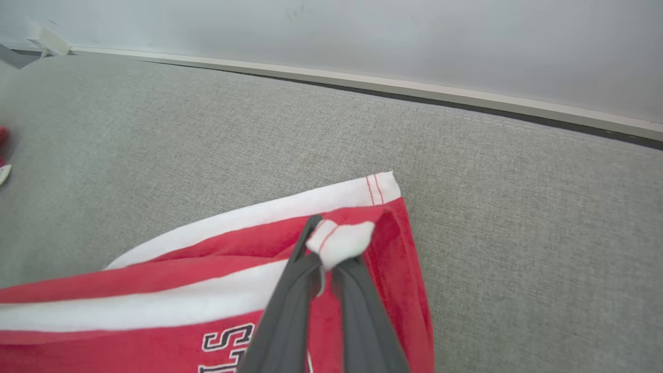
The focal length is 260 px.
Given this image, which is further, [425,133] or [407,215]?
[425,133]

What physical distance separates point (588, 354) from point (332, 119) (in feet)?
0.606

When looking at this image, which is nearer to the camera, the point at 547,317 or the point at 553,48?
the point at 547,317

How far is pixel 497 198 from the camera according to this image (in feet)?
0.464

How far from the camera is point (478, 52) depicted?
0.342m

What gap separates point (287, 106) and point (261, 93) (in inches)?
1.10

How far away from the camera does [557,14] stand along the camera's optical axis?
0.842ft

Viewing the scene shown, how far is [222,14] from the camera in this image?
1.450ft

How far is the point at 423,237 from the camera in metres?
0.141

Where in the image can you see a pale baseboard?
[361,81]

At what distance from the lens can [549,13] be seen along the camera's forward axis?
0.259 meters

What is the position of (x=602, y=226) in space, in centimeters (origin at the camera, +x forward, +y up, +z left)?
(12.7, -2.1, -13.9)

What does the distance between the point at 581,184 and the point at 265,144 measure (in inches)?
7.53

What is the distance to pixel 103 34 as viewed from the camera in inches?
24.21

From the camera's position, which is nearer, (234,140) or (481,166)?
(481,166)

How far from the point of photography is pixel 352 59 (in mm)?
441

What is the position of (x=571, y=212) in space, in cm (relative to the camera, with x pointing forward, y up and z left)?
(13.2, -1.4, -12.6)

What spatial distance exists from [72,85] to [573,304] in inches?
17.93
